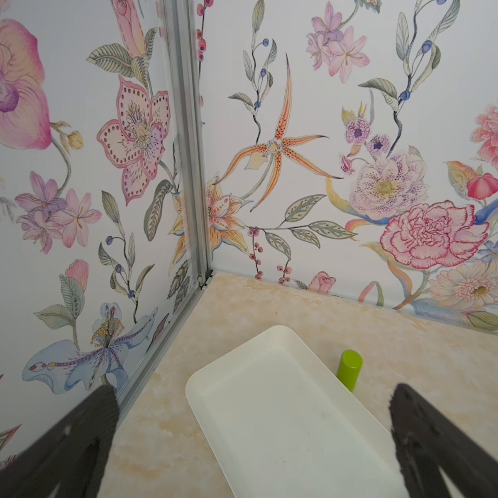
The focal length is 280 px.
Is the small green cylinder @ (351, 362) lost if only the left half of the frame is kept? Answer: yes
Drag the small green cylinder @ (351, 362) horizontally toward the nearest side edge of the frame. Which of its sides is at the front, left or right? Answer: right
